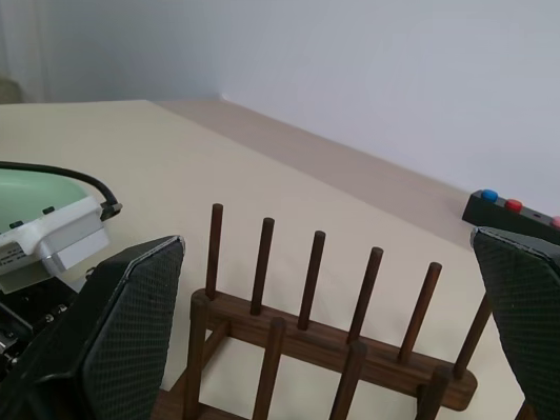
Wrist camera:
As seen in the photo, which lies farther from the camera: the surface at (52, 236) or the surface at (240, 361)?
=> the surface at (240, 361)
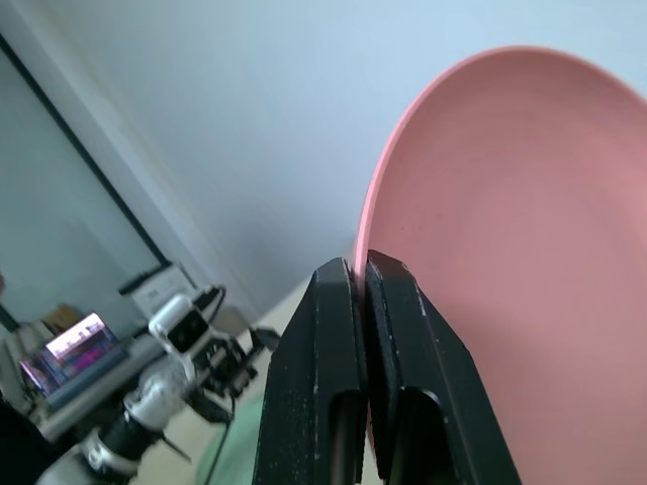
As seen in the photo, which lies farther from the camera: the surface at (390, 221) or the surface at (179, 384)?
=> the surface at (179, 384)
